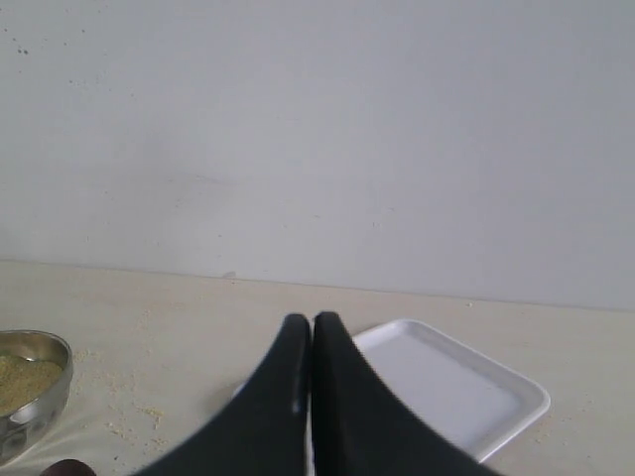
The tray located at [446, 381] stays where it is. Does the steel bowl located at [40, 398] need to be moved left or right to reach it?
right
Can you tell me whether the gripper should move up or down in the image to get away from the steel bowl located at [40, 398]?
up
